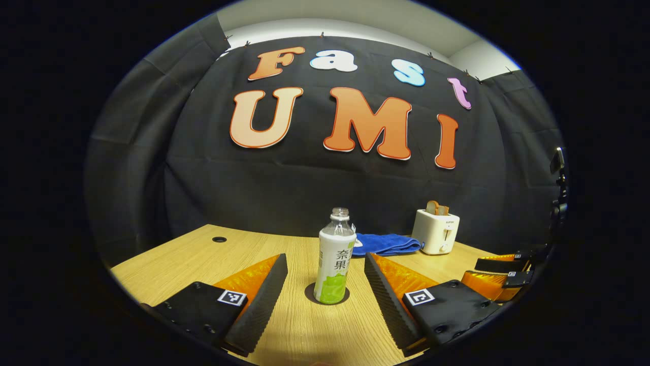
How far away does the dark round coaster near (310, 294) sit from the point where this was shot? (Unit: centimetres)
25.4 cm.
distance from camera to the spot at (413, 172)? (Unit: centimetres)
58.6 cm.
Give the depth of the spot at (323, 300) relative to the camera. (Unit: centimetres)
22.2 cm.
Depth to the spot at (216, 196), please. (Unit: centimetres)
56.7 cm.
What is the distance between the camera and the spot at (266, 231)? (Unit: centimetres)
59.5 cm.
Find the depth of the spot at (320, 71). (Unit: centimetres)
55.6 cm.
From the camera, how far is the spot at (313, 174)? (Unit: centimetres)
57.4 cm.
